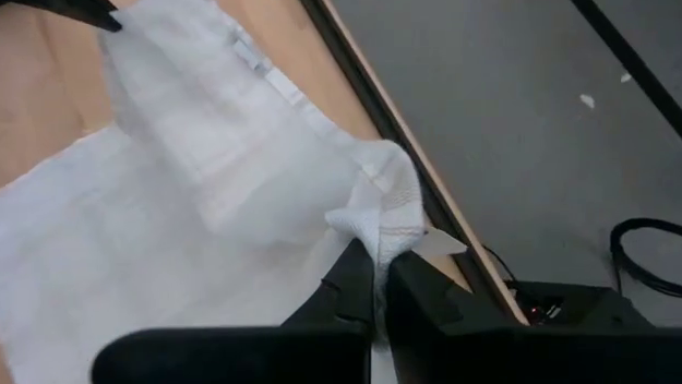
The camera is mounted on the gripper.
Input: How far is the surface at (x=20, y=123) from me, looking through this camera, in millimeters?
Output: 412 mm
Input: Quick one: depth of the surface at (x=142, y=316), in millimeters?
Output: 359 mm
Input: How much distance separates the camera from the surface at (x=191, y=52), in millimeters?
Output: 300 mm
Input: Which has more distance from the camera: the surface at (x=238, y=68) or the surface at (x=395, y=310)?
Output: the surface at (x=238, y=68)
Input: does the surface at (x=577, y=231) exceed 500 mm in distance from the camera
Output: yes
